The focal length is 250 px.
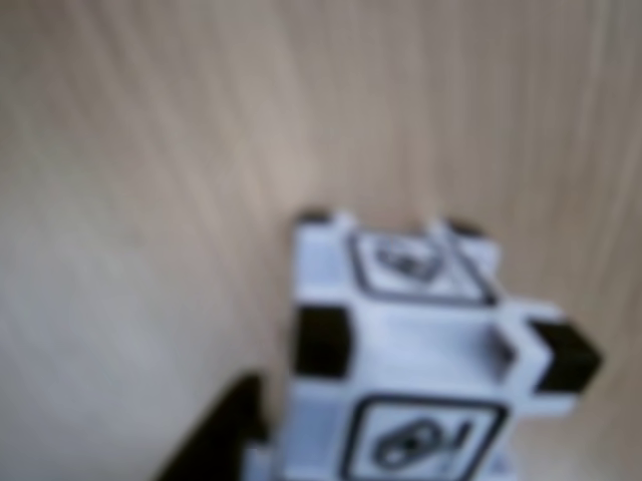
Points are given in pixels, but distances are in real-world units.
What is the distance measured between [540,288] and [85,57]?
17.8 cm

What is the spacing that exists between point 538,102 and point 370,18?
57 millimetres

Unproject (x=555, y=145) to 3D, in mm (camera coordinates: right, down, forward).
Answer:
(80, -31, 80)

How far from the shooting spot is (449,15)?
0.066 m

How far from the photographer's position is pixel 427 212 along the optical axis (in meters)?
0.089

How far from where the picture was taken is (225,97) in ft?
0.238

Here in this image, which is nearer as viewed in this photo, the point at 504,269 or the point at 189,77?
the point at 189,77

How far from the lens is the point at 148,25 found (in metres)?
0.065

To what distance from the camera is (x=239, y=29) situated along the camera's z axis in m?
0.066

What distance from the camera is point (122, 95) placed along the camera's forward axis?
0.235 ft

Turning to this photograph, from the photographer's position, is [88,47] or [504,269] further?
[504,269]

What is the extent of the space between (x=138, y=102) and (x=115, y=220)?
0.041 meters

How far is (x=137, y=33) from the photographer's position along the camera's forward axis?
0.216 feet

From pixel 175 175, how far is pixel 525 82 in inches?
4.42

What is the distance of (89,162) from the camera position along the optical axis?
79mm

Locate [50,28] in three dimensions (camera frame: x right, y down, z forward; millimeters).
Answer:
(-72, -58, 64)

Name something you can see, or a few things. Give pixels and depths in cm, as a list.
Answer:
- counter (149, 151): 7.8 cm
